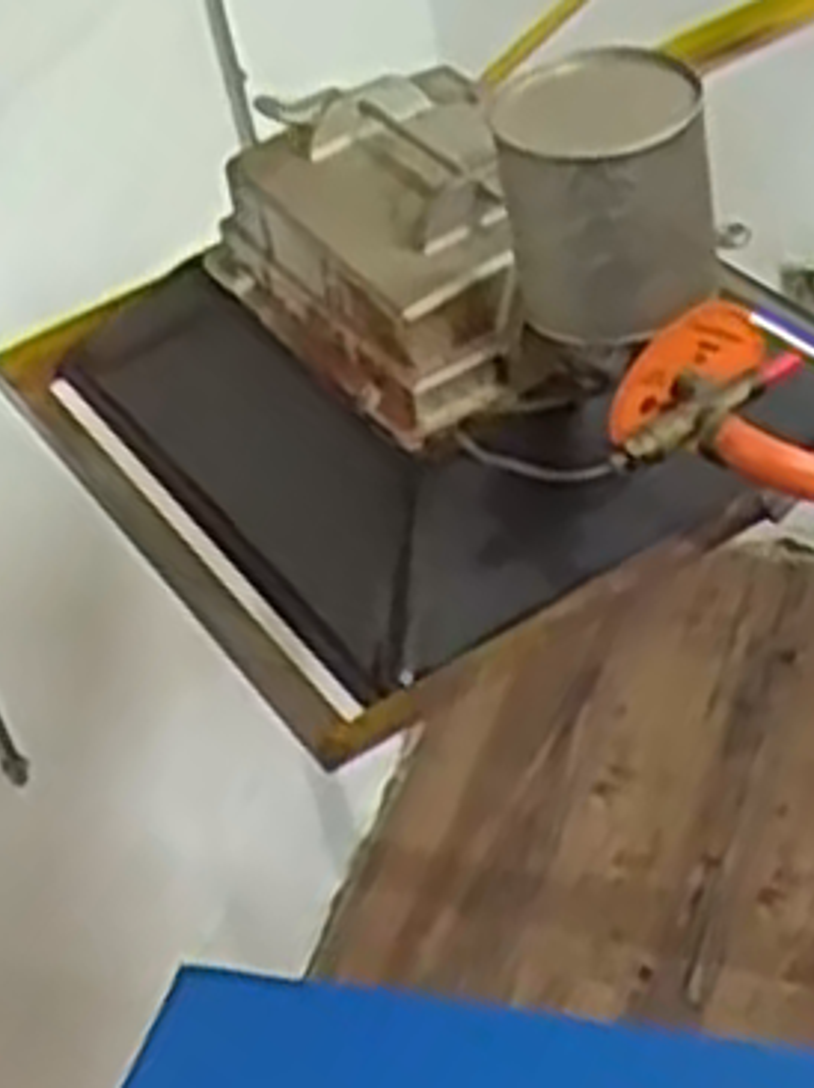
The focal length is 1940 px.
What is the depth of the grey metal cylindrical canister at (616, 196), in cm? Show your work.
Edges: (605, 45), (605, 347)
Actual size: about 11.5 cm
Apparent size = 347 - 45 = 302 px
Distance from the camera = focal length * actual size / apparent size = 1940 * 11.5 / 302 = 73.9 cm
